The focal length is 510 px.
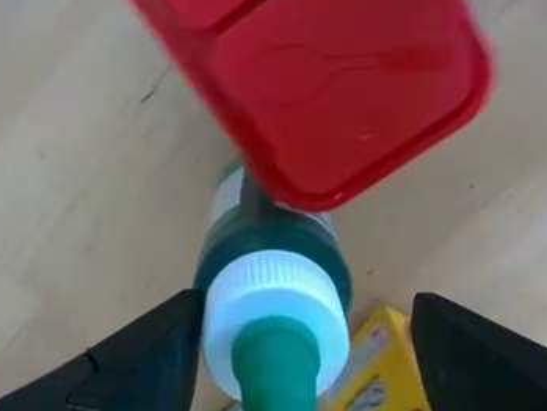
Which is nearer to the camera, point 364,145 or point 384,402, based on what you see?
point 364,145

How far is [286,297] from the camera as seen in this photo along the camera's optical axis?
0.286 feet

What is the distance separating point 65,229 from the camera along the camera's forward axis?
0.594ft

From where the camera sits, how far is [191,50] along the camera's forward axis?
0.09m

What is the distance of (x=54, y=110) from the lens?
0.17 metres

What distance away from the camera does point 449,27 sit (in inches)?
3.44

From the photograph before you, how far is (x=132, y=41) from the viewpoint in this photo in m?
0.16

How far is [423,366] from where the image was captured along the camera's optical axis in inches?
3.88

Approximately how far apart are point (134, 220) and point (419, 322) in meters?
0.11

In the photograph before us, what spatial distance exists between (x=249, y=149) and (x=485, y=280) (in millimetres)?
136

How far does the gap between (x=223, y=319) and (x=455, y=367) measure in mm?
41

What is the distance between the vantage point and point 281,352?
0.267ft

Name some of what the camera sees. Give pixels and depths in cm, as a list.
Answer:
- small green bottle (270, 270): 9.1 cm
- red box (301, 63): 8.8 cm

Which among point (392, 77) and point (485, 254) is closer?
point (392, 77)

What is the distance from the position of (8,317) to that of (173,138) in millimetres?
96

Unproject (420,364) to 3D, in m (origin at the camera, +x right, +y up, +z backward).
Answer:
(0.029, -0.032, -0.101)

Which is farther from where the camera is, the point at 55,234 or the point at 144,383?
the point at 55,234

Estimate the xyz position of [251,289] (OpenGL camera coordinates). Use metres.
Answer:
(-0.004, -0.015, -0.087)
